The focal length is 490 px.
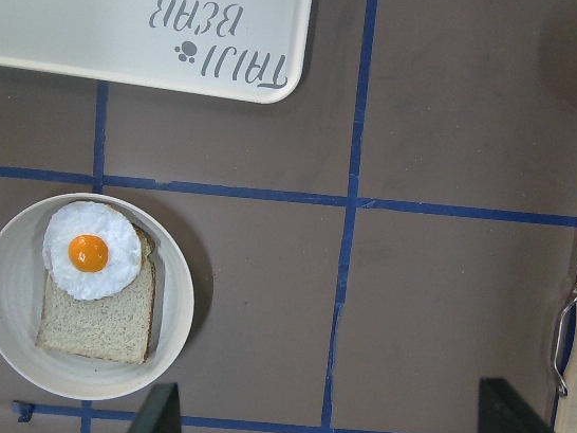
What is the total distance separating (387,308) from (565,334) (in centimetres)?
18.1

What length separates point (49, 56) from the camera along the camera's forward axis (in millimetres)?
450

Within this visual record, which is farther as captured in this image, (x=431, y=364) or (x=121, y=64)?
(x=431, y=364)

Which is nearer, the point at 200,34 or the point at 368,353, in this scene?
the point at 200,34

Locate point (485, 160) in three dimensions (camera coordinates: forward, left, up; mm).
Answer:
(466, -187, 53)

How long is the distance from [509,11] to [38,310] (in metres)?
0.53

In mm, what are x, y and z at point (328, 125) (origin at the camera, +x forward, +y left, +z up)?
(462, -37, 85)

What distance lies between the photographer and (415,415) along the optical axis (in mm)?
497

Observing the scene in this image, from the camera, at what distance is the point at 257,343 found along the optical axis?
1.602 ft

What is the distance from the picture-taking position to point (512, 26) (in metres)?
0.45

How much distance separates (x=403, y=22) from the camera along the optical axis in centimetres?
45.0

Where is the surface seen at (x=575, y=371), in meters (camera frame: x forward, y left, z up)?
(0.484, -0.284, -0.153)

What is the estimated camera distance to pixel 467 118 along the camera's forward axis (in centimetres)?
46.1

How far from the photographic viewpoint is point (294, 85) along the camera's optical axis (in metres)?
0.45

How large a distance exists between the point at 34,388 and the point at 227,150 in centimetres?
30.8

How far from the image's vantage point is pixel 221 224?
1.554 ft

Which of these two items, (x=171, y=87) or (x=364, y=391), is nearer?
(x=171, y=87)

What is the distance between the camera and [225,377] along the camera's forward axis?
49.3 centimetres

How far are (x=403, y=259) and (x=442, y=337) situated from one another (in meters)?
0.09

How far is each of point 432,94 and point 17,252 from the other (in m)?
0.42

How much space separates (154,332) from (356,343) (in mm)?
199
